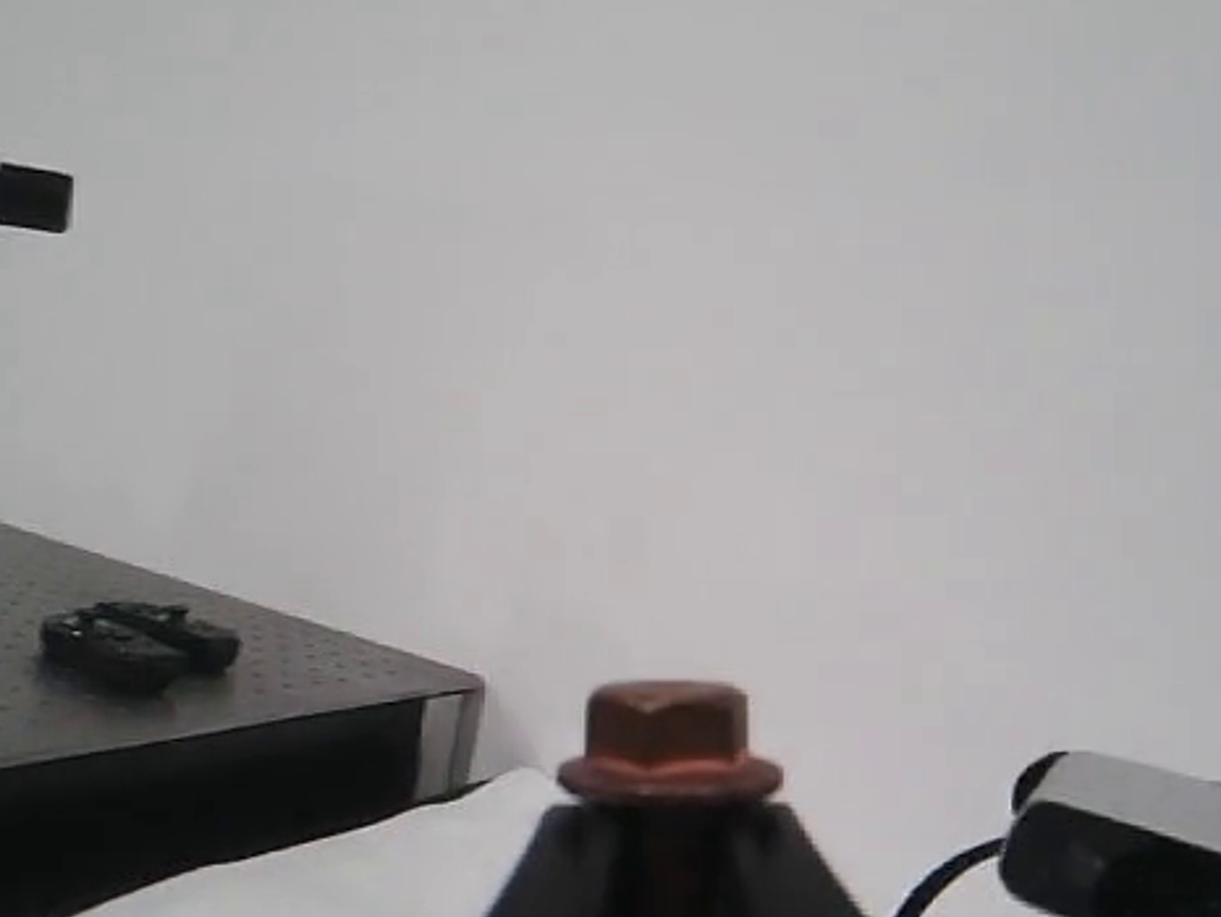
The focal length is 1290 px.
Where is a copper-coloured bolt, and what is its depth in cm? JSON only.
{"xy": [664, 742], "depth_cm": 11.0}
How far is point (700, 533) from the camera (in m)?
0.84
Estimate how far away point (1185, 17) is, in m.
0.69
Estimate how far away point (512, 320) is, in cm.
90.3
